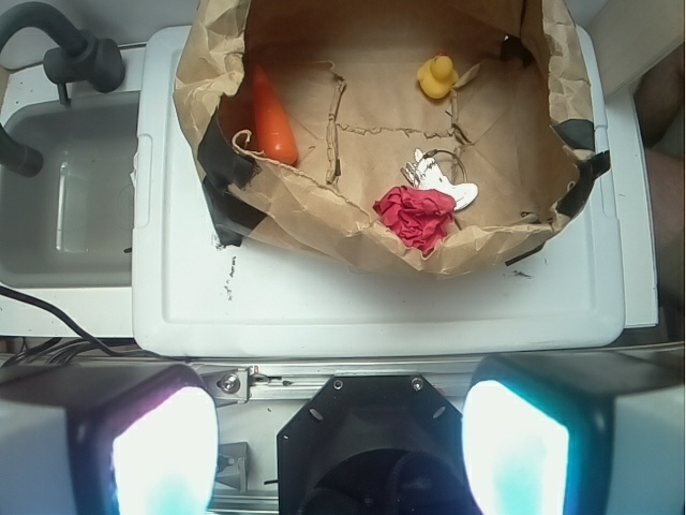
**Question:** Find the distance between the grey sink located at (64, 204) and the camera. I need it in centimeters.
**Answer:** Maybe 34.1 cm.

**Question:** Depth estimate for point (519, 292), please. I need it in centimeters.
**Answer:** 29.6 cm.

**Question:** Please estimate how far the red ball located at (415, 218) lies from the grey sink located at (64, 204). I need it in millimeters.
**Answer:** I get 341 mm.

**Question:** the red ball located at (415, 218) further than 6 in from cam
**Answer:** Yes.

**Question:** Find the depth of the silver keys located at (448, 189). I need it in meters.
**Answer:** Approximately 0.303 m.

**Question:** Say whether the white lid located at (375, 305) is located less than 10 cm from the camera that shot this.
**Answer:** No.

